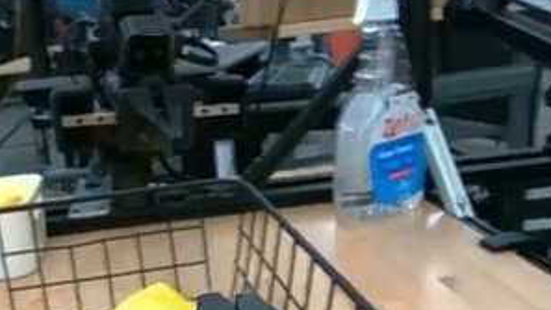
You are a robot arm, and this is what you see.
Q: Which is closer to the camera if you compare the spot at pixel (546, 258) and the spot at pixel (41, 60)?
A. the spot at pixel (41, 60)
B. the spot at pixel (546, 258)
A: B.
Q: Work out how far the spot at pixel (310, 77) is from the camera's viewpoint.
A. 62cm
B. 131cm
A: B.
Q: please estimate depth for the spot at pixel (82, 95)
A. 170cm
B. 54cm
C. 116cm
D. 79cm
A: B.
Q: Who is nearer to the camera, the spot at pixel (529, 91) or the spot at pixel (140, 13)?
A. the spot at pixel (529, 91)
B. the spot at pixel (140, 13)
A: B.
